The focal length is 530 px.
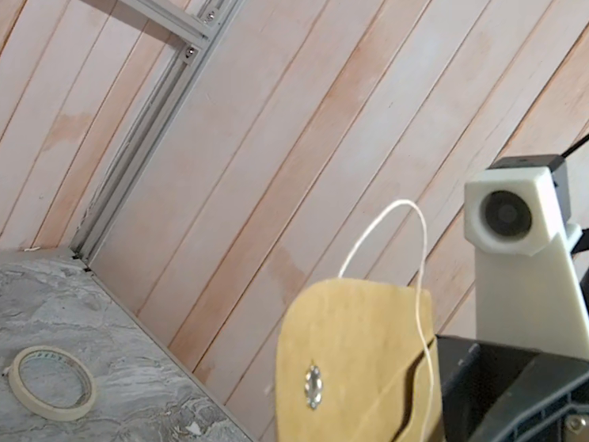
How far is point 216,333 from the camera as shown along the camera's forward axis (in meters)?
0.818

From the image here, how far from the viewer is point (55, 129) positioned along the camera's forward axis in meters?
0.678

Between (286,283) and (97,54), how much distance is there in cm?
39.2

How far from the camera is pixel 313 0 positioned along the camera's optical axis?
749 millimetres

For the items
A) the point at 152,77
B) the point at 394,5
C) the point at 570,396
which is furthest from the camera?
the point at 152,77

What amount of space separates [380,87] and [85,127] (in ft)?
1.356

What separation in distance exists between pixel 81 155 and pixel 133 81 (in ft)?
0.407

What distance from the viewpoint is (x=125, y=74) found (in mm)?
727

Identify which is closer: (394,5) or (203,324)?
(394,5)

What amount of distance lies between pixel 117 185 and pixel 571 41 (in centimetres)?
66.4

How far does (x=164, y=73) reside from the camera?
31.19 inches

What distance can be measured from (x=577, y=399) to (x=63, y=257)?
0.727 m

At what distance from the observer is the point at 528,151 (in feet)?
2.250

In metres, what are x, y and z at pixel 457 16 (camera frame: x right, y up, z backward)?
(0.216, 0.258, -0.697)

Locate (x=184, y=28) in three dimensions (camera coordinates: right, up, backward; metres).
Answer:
(-0.155, 0.250, -0.712)

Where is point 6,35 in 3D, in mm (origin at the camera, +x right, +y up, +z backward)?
(-309, 187, -546)

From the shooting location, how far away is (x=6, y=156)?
63.8 cm

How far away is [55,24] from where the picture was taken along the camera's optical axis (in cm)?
58.7

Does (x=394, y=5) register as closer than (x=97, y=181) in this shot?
Yes

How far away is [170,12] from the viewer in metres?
0.666

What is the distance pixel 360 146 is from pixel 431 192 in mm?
113

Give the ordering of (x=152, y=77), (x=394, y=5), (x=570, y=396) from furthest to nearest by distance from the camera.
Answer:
1. (x=152, y=77)
2. (x=394, y=5)
3. (x=570, y=396)
